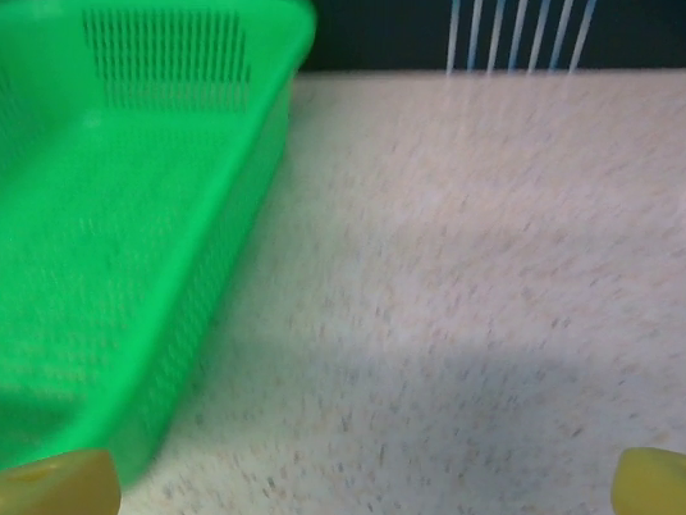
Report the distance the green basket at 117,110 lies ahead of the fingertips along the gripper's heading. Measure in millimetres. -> 379 mm
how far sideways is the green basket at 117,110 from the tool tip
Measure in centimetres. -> left 20.8 cm
